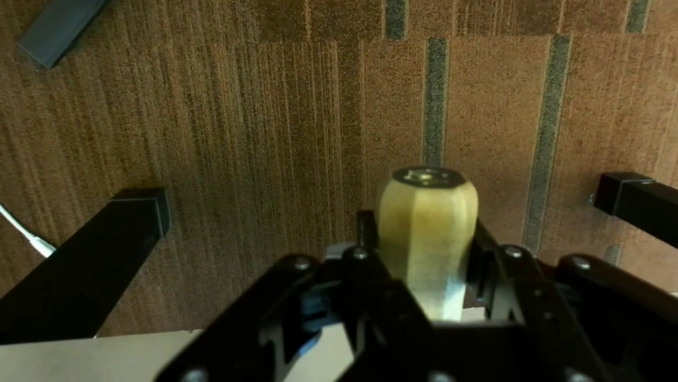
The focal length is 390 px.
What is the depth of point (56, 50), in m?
0.77
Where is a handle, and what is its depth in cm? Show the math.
Location: (430, 228)
Endpoints: (377, 233), (469, 248)
Span in pixels = √((469 - 377)² + (248 - 233)²) = 93 px
True span ≈ 3.2 cm
Distance = focal length · true span / span in pixels = 390 · 3.2 / 93 = 13.4 cm
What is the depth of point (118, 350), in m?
0.42
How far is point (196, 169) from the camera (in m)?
0.97
